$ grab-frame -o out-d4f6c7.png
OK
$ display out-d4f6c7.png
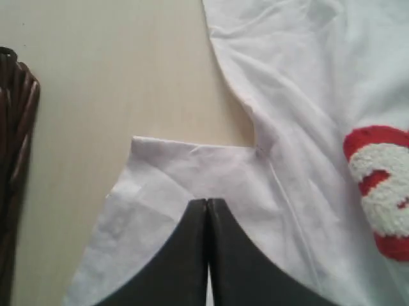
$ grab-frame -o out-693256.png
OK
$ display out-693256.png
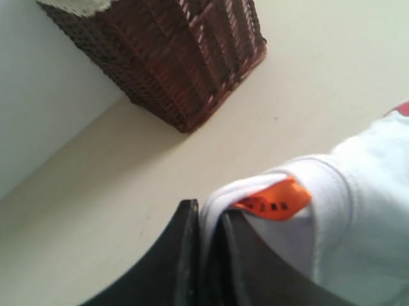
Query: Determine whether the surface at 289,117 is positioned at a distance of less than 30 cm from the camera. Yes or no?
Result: No.
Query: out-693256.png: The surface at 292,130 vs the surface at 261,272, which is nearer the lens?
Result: The surface at 261,272.
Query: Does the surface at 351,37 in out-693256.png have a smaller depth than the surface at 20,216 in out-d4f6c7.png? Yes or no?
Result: No.
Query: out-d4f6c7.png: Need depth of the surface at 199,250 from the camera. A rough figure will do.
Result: 8 cm.
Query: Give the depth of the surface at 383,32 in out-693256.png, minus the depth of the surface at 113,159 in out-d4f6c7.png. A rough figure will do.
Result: 38 cm.
